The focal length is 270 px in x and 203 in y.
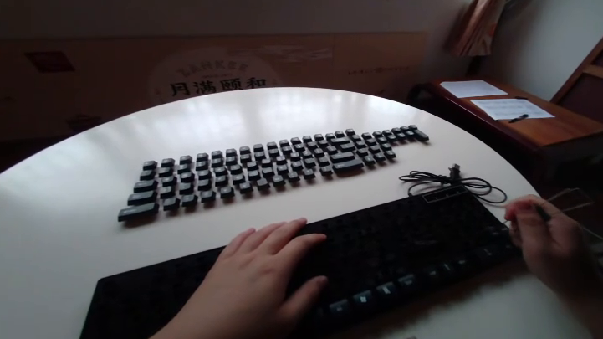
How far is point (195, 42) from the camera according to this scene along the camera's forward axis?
1129 mm

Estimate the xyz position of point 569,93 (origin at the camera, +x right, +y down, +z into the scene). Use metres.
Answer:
(1.291, -0.463, 1.025)

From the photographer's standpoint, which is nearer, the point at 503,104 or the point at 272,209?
the point at 272,209

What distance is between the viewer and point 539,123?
3.115 ft

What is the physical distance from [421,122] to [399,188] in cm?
24.7

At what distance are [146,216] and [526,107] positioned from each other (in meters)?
1.479

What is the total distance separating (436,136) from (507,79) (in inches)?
49.25

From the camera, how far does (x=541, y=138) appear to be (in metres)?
0.874

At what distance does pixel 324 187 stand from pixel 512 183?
0.960 ft

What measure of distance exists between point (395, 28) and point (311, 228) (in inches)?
58.83

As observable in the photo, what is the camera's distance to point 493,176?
15.62 inches

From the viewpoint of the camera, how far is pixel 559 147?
867 mm

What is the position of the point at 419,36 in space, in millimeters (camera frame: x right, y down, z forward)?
(687, -1029, 1311)

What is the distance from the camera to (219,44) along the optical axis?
1.154m

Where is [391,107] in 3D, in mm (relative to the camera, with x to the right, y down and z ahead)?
(216, -196, 599)

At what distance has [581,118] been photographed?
94.8cm

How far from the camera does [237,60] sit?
121.1cm

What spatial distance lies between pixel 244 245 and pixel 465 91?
1375mm

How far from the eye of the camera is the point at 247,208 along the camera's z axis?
39.6 cm
